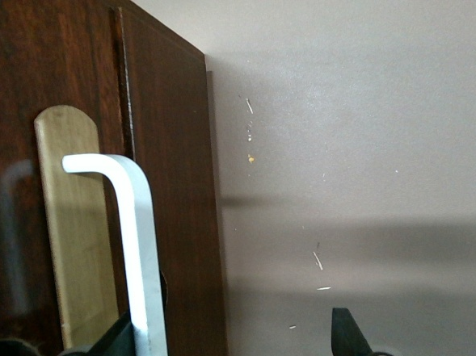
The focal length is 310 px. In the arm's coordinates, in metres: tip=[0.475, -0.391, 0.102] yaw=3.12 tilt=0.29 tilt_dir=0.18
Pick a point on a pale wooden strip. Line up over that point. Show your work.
Pale wooden strip: pixel (72, 242)
Going straight down, the gripper lands at: (285, 250)
Offset right in the picture ≈ -0.059 m
Offset up in the picture ≈ 0.048 m
Picture right, in the arm's axes = (cos(yaw), sin(yaw)) = (cos(3.12), sin(3.12)) = (-1.000, 0.022)
Picture up, in the arm's axes = (-sin(yaw), cos(yaw)) = (-0.022, -1.000)
Move = offset right · picture right + offset up · picture up = -0.059 · (-1.000, 0.022) + 0.048 · (-0.022, -1.000) = (0.058, -0.049) m
Target = tip + move = (0.475, -0.391) + (0.058, -0.049) = (0.533, -0.440) m
Distance to move = √(0.058² + (-0.049)²) = 0.076 m
Lined up before the move (within 0.02 m)? 0.076 ≥ 0.02, so no
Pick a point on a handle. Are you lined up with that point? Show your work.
Handle: pixel (137, 234)
Going straight down, the gripper lands at: (285, 250)
Offset right in the picture ≈ -0.027 m
Offset up in the picture ≈ 0.053 m
Picture right, in the arm's axes = (cos(yaw), sin(yaw)) = (cos(3.12), sin(3.12)) = (-1.000, 0.022)
Picture up, in the arm's axes = (-sin(yaw), cos(yaw)) = (-0.022, -1.000)
Move = offset right · picture right + offset up · picture up = -0.027 · (-1.000, 0.022) + 0.053 · (-0.022, -1.000) = (0.026, -0.054) m
Target = tip + move = (0.475, -0.391) + (0.026, -0.054) = (0.501, -0.445) m
Distance to move = √(0.026² + (-0.054)²) = 0.060 m
Lined up (within 0.02 m)? 0.060 ≥ 0.02, so no
